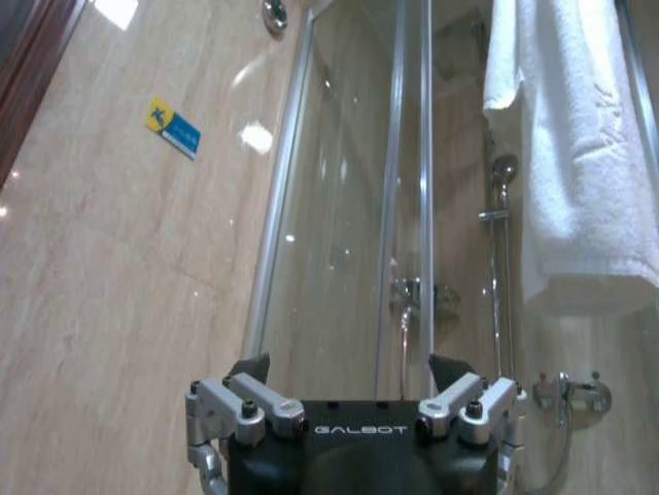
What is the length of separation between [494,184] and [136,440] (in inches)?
57.33

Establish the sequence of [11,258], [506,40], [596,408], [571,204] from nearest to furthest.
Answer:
[571,204]
[11,258]
[506,40]
[596,408]

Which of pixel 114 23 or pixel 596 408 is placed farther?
pixel 596 408

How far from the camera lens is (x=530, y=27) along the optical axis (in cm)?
64.6

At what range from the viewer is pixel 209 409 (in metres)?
0.14

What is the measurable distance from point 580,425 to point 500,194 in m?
0.72

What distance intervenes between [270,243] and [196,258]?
209mm

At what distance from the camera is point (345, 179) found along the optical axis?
841 millimetres

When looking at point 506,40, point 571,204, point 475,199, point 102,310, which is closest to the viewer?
point 571,204

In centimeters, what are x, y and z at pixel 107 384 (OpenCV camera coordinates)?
(-42.3, 18.7, 62.0)

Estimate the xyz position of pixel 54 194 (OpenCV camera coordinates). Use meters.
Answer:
(-0.506, -0.077, 0.600)

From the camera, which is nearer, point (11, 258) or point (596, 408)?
point (11, 258)

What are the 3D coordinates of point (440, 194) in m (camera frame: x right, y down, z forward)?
(0.487, -0.193, 1.506)

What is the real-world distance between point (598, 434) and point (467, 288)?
22.14 inches

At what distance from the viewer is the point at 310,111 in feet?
3.52

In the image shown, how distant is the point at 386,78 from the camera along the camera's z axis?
84.8cm

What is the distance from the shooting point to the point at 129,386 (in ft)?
2.12

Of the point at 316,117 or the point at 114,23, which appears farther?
the point at 316,117

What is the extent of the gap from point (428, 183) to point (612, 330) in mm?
839

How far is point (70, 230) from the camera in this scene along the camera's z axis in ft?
2.00

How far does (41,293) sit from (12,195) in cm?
13.1

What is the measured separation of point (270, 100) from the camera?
103.3cm

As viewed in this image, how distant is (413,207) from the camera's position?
685mm
